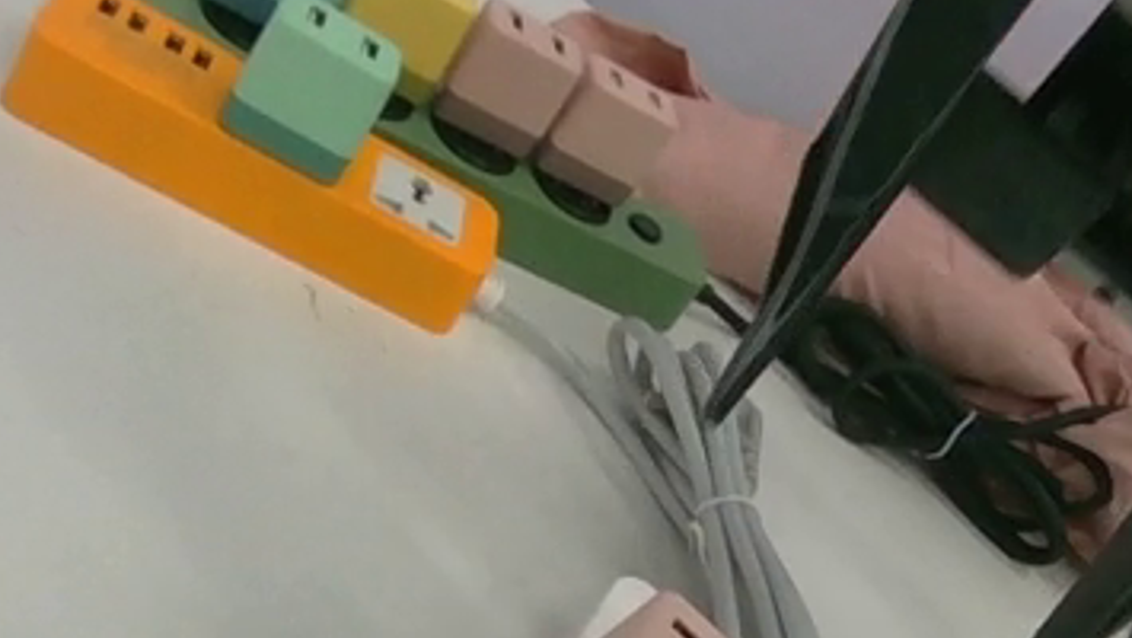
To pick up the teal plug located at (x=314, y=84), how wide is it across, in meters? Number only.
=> 0.041
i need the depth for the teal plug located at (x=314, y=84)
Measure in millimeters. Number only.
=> 424
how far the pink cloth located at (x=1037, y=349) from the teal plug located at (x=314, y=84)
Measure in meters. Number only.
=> 0.349
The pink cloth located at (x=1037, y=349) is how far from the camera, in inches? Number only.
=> 25.1
